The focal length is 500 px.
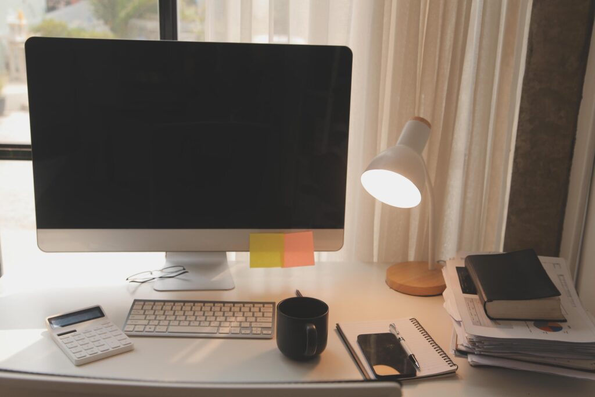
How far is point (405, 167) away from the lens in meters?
1.02

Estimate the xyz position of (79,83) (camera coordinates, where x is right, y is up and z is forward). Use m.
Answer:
(-0.45, 0.24, 1.03)

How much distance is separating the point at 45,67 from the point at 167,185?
34 centimetres

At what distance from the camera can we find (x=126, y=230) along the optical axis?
43.0 inches

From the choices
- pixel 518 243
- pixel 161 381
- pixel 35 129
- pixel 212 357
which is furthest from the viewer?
pixel 518 243

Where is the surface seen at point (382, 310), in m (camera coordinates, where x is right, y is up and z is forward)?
(0.18, -0.24, 1.08)

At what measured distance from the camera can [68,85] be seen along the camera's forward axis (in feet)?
3.38

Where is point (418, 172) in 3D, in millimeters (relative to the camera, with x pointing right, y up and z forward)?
(254, 54, 1042)

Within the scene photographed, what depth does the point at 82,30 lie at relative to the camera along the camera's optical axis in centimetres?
149

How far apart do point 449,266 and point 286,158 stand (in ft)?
1.45

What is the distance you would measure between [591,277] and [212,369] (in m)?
0.90

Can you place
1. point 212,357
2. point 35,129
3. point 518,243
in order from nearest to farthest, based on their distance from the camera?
point 212,357, point 35,129, point 518,243

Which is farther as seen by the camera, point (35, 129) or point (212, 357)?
point (35, 129)

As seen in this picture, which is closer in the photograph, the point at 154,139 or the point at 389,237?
the point at 154,139

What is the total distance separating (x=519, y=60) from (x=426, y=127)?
457 mm

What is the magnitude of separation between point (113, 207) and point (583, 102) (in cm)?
113

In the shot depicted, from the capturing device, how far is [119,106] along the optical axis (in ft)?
3.43

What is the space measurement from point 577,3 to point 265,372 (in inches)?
42.8

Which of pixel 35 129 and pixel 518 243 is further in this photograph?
pixel 518 243

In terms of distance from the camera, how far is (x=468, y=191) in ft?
4.67

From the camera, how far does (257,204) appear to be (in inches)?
43.7

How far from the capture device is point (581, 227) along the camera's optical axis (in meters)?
1.23

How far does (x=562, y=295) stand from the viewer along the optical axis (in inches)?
38.4
